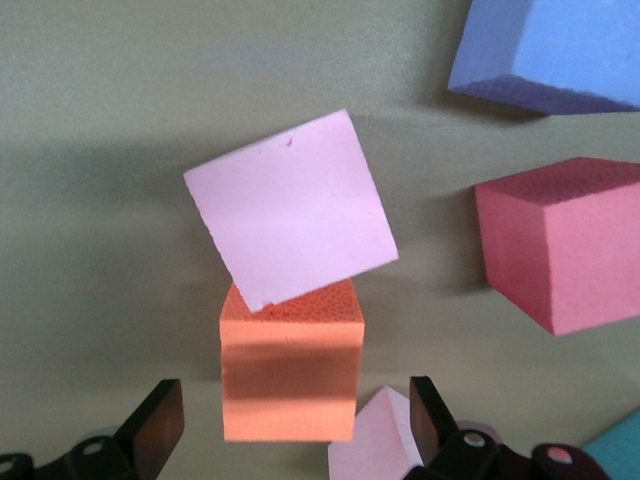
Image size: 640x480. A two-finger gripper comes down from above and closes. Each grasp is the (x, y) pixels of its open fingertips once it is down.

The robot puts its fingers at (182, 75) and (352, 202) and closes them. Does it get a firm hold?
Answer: No

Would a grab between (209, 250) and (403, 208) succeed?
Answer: Yes

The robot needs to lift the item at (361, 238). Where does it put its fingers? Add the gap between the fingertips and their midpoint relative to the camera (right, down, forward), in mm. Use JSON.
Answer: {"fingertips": [[206, 235], [387, 166]], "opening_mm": 85, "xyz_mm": [-12, -18, 170]}

